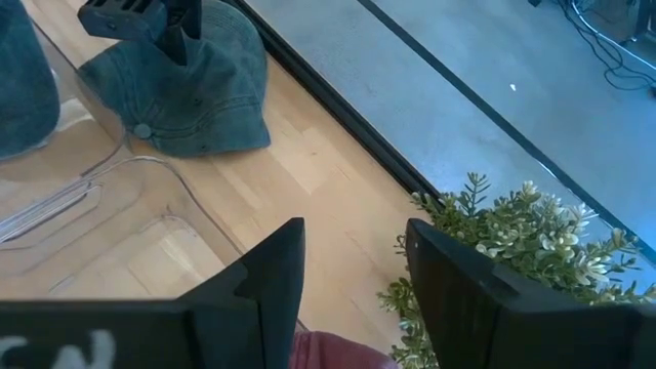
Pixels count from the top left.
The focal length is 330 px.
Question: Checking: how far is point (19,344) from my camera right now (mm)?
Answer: 37 mm

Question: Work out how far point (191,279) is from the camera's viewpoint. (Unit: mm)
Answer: 330 mm

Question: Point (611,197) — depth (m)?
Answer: 1.702 m

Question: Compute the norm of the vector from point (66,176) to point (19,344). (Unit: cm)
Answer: 38.2 cm

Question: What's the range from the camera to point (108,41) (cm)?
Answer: 41.2 cm

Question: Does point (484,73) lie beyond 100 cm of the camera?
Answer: yes

